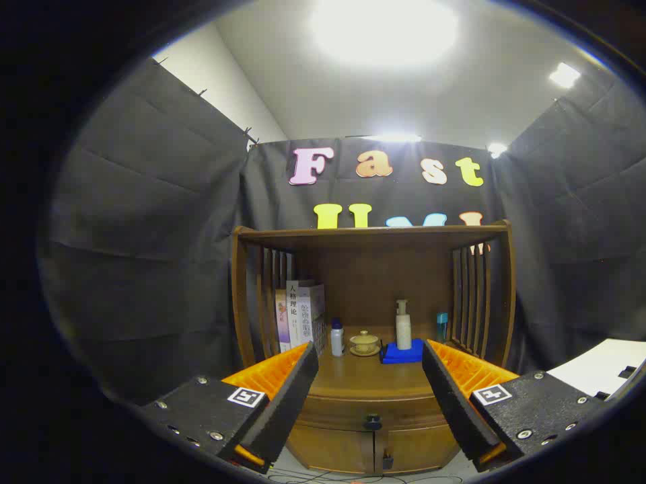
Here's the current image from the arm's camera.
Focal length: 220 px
How far from the camera would you say point (447,128) is?
1. 2093mm
2. 4358mm
3. 3020mm
1
Not the pixel distance, the real one: how far is the saucer at (365,352) from point (352,386)?
1. 88mm
2. 311mm
3. 165mm
3
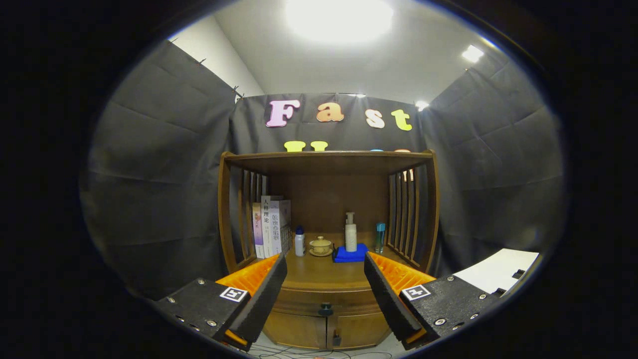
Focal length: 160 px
How far from the camera would you say the blue block at (351,255) is?
1. 1132mm
2. 525mm
2
Not the pixel distance, the real one: how far is the blue block at (351,255) from point (352,162)?
1. 560mm
2. 371mm
2
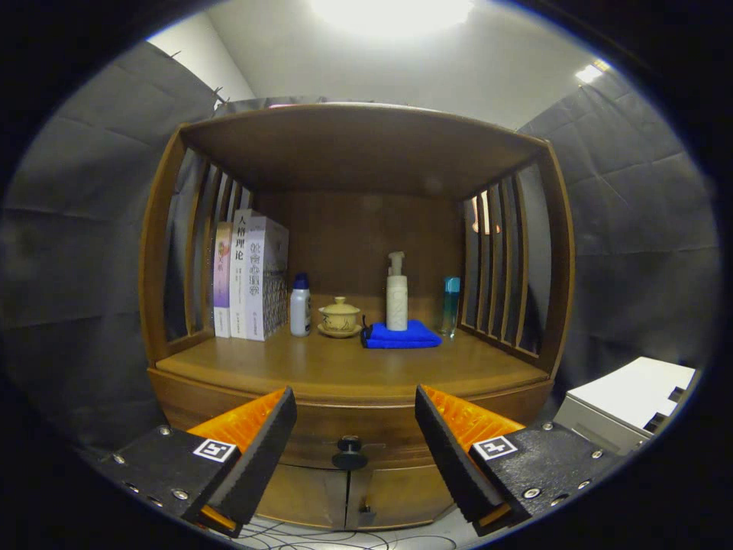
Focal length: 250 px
How far from the camera would you say the wooden cabinet at (353,152) is?
1. 732mm
2. 359mm
2
Not the pixel distance, the real one: how far is the saucer at (339,334) from the wooden cabinet at (353,152)?
1. 369mm
2. 197mm
3. 693mm
4. 105mm
1
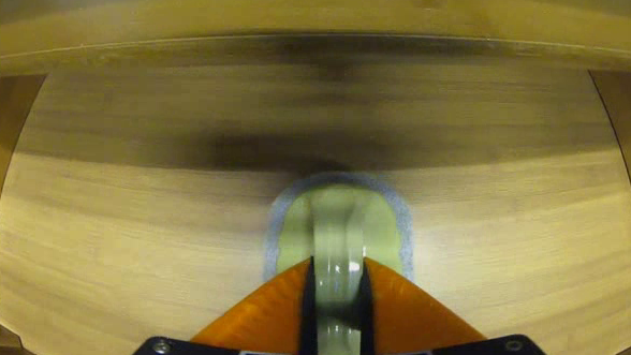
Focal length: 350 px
How far from the camera would you say point (478,177) is?
1. 416mm
2. 197mm
3. 93mm
2
Not the pixel distance, the real one: how far is point (539,130) from point (75,183)?
1. 321mm
2. 220mm
1
